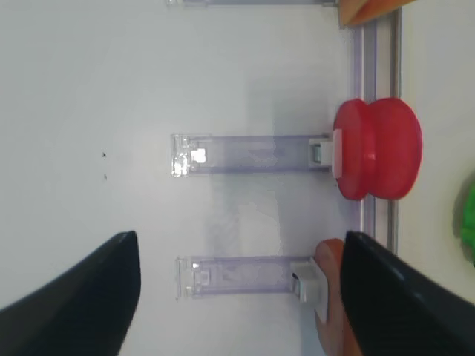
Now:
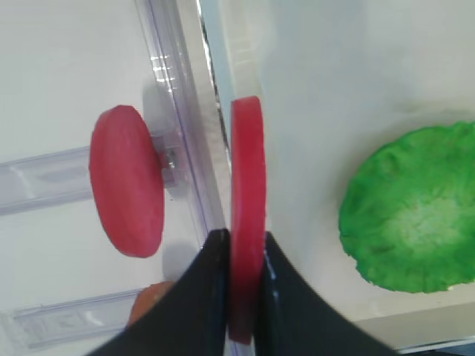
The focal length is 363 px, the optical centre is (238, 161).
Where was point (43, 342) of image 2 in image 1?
[203, 292]
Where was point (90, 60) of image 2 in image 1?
[310, 82]
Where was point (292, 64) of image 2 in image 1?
[435, 106]
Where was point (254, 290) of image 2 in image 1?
on the gripper
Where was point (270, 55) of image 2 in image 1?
[422, 97]
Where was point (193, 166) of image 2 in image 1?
hidden
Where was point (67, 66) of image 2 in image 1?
[294, 83]
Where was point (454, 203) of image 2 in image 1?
out of view
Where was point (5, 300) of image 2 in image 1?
[188, 247]
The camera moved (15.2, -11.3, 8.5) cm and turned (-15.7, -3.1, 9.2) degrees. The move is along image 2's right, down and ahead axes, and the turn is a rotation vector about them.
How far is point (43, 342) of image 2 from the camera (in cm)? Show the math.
Match in image 1: (203, 292)
Lens distortion: small
With the camera's turn undone = (203, 292) rotated by (15.7, 3.1, -9.2) degrees = (237, 190)
Parallax in x = 237 - 43 = 194 px
Pixels from centre = 237 - 238 = -1 px
Depth = (focal length × move right - pixels from centre × move ahead) / parallax = (363 × 15.2 - (-1) × 8.5) / 194 = (5517.6 - (-8.5)) / 194 = 5526.1 / 194 = 28.5 cm
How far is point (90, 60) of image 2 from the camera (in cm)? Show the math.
Match in image 1: (310, 82)
Lens distortion: small
With the camera's turn undone = (310, 82) rotated by (15.7, 3.1, -9.2) degrees = (316, -47)
Parallax in x = 316 - 90 = 226 px
Pixels from centre = 316 - 238 = 78 px
Depth = (focal length × move right - pixels from centre × move ahead) / parallax = (363 × 15.2 - 78 × 8.5) / 226 = (5517.6 - 663) / 226 = 4854.6 / 226 = 21.5 cm
